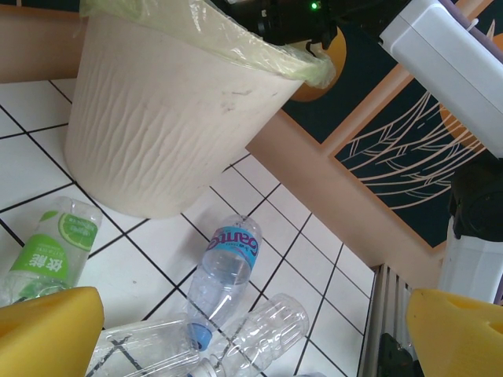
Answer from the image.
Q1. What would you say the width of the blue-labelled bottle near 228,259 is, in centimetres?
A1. ~6.8 cm

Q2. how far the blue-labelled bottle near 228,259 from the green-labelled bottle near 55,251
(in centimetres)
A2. ~19.5 cm

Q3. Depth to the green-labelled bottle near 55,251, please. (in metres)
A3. ~0.296 m

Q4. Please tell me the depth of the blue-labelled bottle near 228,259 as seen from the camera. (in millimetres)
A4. ~404 mm

